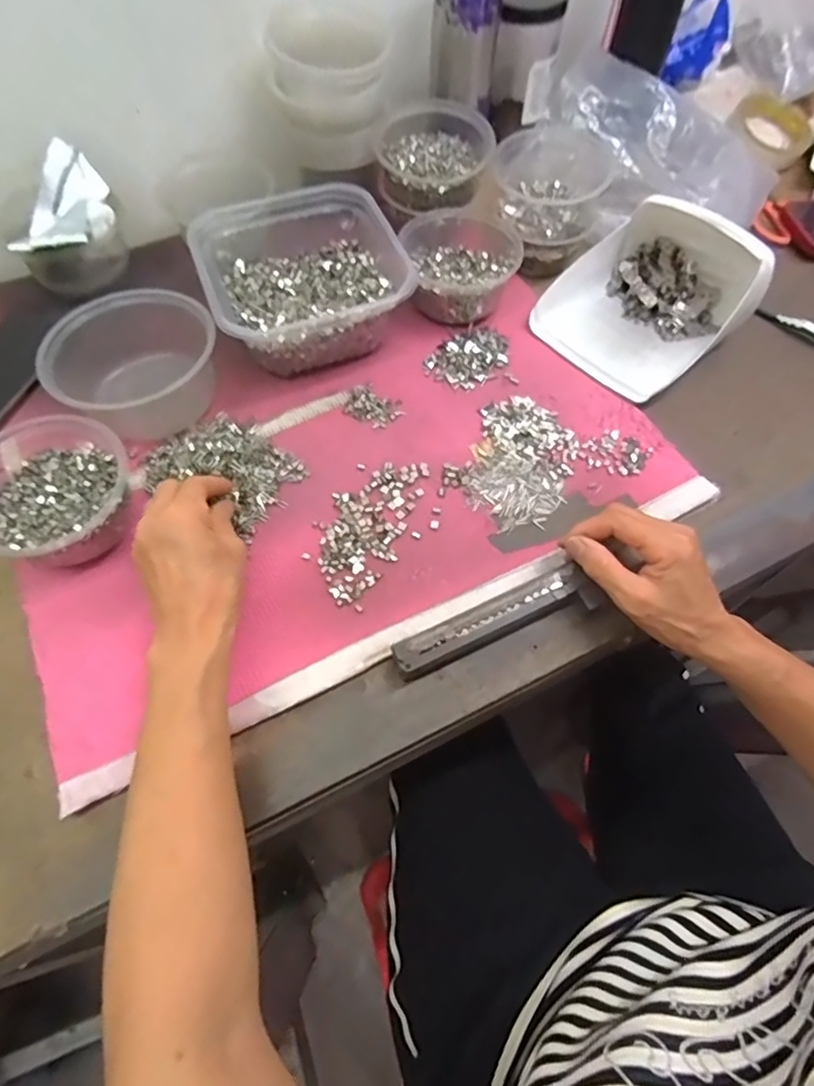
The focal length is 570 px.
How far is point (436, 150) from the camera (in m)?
0.555
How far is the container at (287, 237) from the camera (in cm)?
53.1
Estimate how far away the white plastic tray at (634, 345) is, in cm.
53.2
